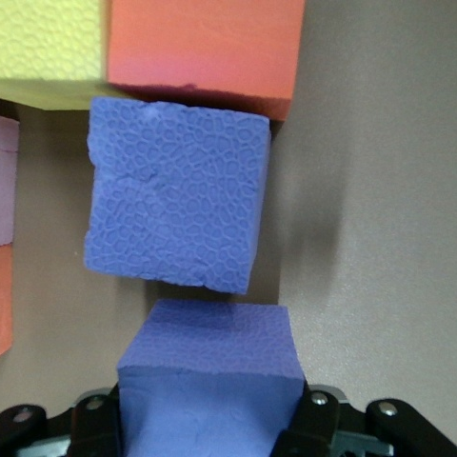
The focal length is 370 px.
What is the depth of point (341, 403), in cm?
11.0
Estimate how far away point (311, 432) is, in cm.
9.2
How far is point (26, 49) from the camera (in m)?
0.117
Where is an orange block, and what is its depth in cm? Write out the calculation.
Pixel: (206, 52)
Edges: (109, 48), (296, 60)
Size in pixels = √((296 − 109)² + (60 − 48)²) = 187 px
Real size ≈ 6.0 cm
Distance from the camera = focal length × real size ÷ size in pixels = 370 × 6.0 ÷ 187 = 11.9 cm
